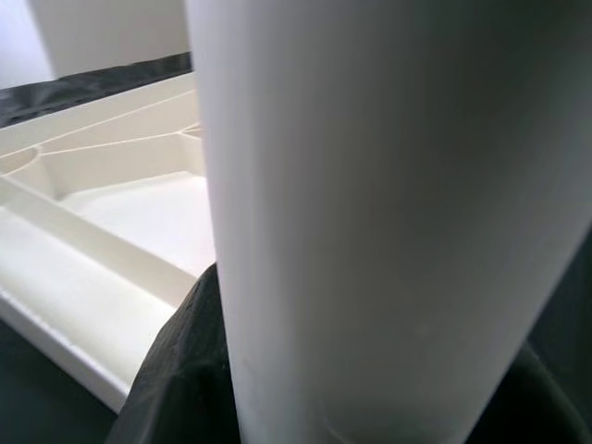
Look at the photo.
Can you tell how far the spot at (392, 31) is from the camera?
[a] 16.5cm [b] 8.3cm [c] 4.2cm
c
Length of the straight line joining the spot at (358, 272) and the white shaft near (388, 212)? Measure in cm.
1.1cm.
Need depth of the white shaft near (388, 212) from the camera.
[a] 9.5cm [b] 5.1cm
b
